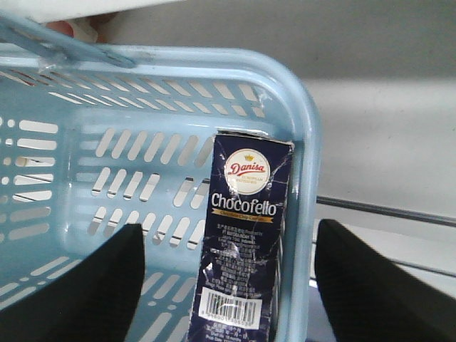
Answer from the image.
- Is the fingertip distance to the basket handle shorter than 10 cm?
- no
